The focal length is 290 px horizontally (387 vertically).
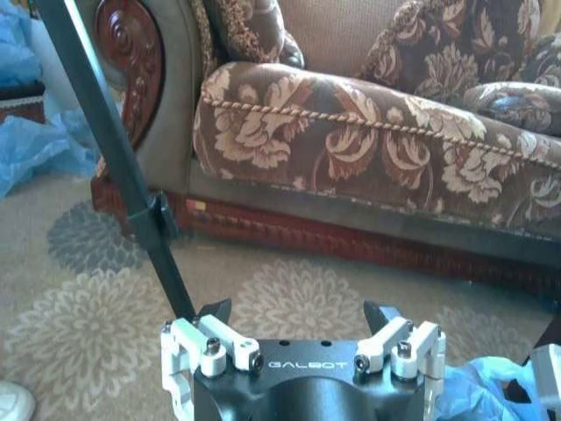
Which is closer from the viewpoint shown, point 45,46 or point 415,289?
point 415,289

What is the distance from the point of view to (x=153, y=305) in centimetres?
76.6

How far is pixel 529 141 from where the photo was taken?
0.82 metres

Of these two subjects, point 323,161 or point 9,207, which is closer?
point 323,161

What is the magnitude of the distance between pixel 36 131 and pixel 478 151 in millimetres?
1427

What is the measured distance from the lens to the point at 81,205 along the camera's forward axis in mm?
990

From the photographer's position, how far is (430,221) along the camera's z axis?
3.015 ft

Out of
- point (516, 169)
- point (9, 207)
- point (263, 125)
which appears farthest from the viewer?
point (9, 207)

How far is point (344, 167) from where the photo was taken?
75.0 cm

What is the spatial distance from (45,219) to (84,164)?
9.32 inches

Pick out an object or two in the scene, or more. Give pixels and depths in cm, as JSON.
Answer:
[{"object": "garbage bag", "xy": [478, 390], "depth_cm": 42.5}]

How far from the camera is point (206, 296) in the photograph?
824 millimetres

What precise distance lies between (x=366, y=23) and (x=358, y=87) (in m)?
0.85

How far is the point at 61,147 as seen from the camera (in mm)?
1034

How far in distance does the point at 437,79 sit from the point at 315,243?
0.85 metres

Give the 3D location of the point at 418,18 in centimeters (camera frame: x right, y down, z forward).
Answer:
(58.1, -63.4, 123.5)

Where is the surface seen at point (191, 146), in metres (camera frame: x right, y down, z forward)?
(-0.260, -0.139, 0.795)

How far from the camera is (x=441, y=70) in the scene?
125.5cm
